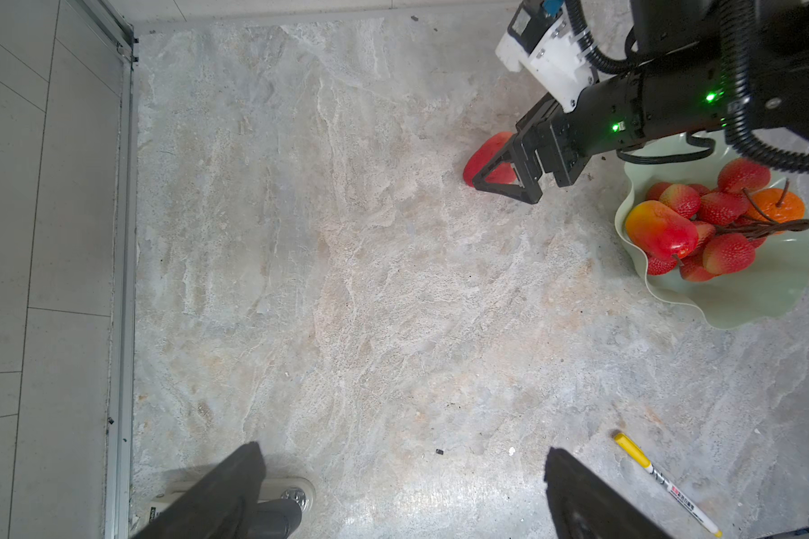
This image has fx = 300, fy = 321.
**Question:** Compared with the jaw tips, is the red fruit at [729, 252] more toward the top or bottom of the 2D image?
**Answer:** Top.

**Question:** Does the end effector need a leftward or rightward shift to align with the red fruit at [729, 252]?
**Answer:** Right.

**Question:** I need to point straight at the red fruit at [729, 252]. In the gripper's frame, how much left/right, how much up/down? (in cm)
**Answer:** 36.3cm right, then 3.9cm down.

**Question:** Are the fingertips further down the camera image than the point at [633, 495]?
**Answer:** No.

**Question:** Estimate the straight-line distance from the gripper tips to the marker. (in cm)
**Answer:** Approx. 37.9cm.

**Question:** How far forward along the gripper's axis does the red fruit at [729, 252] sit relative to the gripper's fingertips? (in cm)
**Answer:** Approx. 24.7cm.

